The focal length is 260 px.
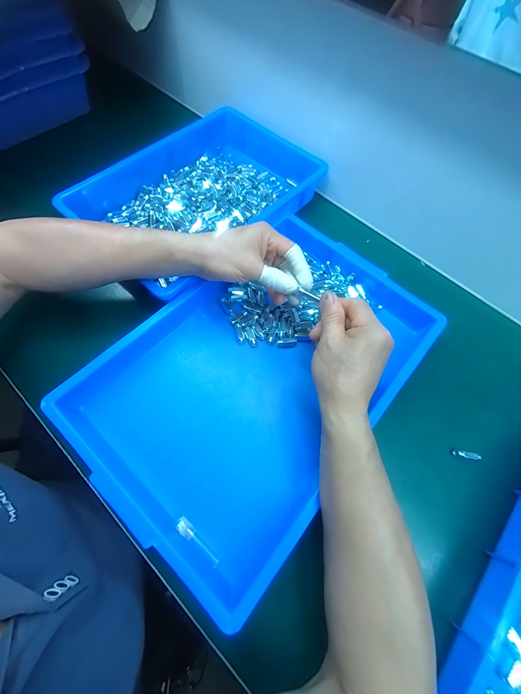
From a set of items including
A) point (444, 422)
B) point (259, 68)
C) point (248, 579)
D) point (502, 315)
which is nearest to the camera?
point (248, 579)

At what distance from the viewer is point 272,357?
36.2cm

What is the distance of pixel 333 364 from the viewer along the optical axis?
25.1 centimetres

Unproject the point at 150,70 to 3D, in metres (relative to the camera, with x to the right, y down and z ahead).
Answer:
(-0.225, -0.569, 0.538)

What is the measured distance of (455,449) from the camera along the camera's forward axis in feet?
1.082

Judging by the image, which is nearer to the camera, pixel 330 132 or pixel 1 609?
pixel 1 609

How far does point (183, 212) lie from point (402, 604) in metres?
0.513

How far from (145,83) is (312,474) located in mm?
814

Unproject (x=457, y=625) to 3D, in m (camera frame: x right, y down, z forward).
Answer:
(0.198, 0.280, 0.263)

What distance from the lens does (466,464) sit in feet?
1.065

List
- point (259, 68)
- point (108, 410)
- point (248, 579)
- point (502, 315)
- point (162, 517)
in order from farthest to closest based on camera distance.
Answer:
point (259, 68)
point (502, 315)
point (108, 410)
point (162, 517)
point (248, 579)

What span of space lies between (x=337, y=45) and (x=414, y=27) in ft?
0.356

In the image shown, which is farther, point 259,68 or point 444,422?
point 259,68

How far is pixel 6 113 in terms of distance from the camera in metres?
0.452

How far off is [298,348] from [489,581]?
0.315 m

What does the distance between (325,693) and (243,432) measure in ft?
0.698

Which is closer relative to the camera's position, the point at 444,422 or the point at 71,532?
the point at 71,532

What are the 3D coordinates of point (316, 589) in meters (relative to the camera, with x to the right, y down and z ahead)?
(0.060, 0.259, 0.279)

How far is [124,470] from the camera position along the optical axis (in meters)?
0.296

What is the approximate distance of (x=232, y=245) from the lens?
0.288 meters

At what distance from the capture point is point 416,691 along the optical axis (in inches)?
7.16

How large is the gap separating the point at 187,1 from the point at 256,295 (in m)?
0.524

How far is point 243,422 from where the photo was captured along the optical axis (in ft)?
1.069
